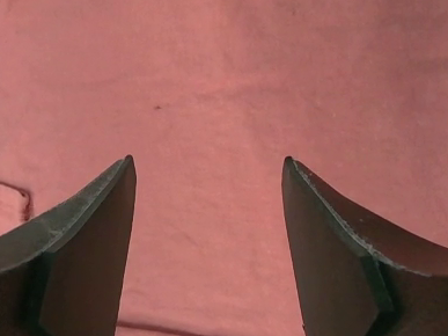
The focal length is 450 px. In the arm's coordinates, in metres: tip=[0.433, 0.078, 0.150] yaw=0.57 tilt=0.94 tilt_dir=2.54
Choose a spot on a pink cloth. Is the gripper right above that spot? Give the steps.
Pink cloth: pixel (327, 15)
Spot straight below the gripper: (316, 138)
Gap right in the picture ≈ 0.007 m
Gap up in the picture ≈ 0.072 m
Picture right, in the arm's axes = (cos(yaw), sin(yaw)) = (cos(0.57), sin(0.57)) = (0.842, 0.540)
Picture up, in the arm's axes = (-sin(yaw), cos(yaw)) = (-0.540, 0.842)
Move = gap right × picture right + gap up × picture up = 0.007 × (0.842, 0.540) + 0.072 × (-0.540, 0.842) = (-0.033, 0.064) m
Target = tip + move = (0.433, 0.078) + (-0.033, 0.064) = (0.400, 0.142) m
Length of the move = √((-0.033)² + 0.064²) = 0.072 m
Lined up (within 0.02 m)? 0.072 ≥ 0.02, so no
